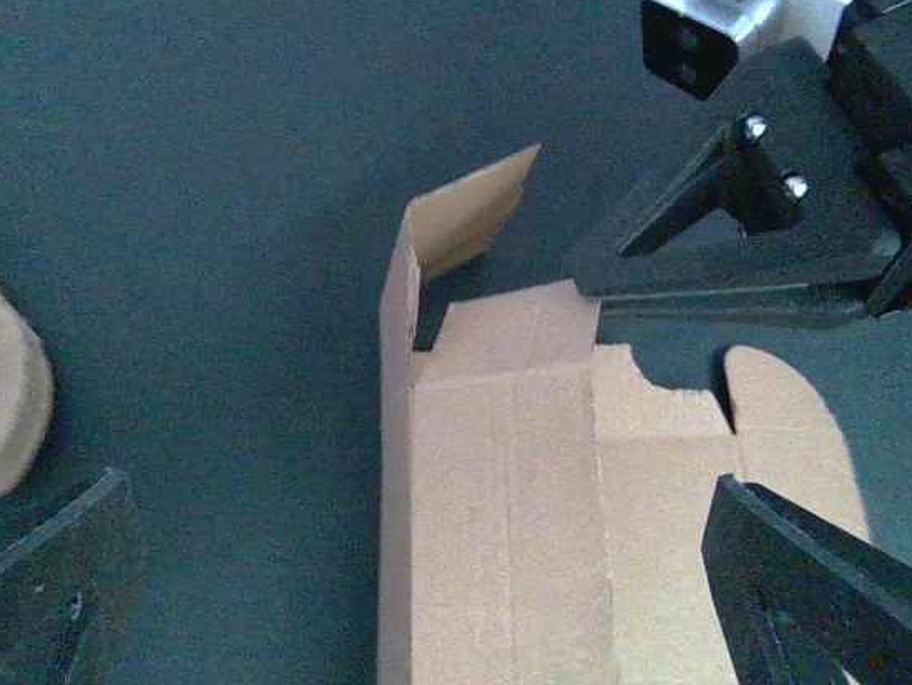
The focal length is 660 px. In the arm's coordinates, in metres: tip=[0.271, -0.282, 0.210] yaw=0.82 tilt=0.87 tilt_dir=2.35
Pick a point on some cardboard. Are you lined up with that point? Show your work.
Cardboard: pixel (552, 478)
Where the gripper would land if lowered vertically: (407, 548)
Offset right in the image ~ 0.040 m
Offset up in the image ~ 0.018 m
Image right, in the arm's axes = (cos(yaw), sin(yaw)) = (cos(0.82), sin(0.82)) = (0.682, 0.731)
Image up, in the arm's axes = (-sin(yaw), cos(yaw)) = (-0.731, 0.682)
Move = offset right * image right + offset up * image up = 0.040 * (0.682, 0.731) + 0.018 * (-0.731, 0.682) = (0.014, 0.042) m
New position = tip + move = (0.271, -0.282) + (0.014, 0.042) = (0.285, -0.240) m
Distance to move = sqrt(0.014**2 + 0.042**2) = 0.044 m
Lined up (within 0.02 m)? 0.044 >= 0.02, so no
